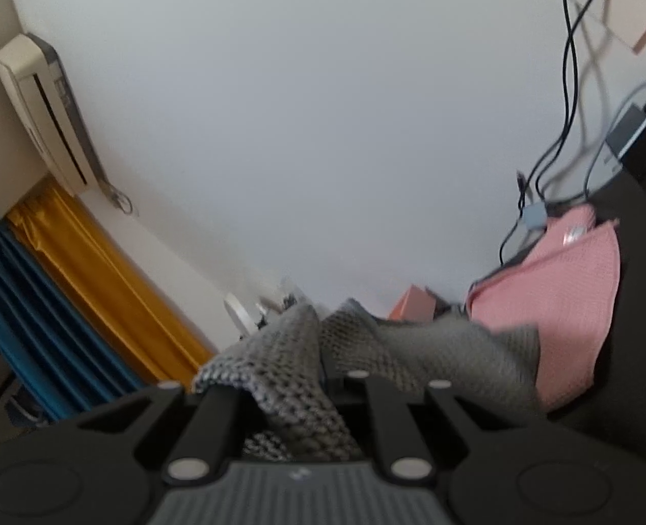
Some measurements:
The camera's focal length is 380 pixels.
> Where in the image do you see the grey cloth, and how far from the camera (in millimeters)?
[295, 381], 84 millimetres
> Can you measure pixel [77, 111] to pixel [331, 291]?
Estimated: 1086 millimetres.
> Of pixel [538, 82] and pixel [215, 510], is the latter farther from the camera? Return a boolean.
false
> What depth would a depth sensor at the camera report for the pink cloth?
Somewhere near 251 millimetres.
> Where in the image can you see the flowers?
No flowers in view, so I can't say.
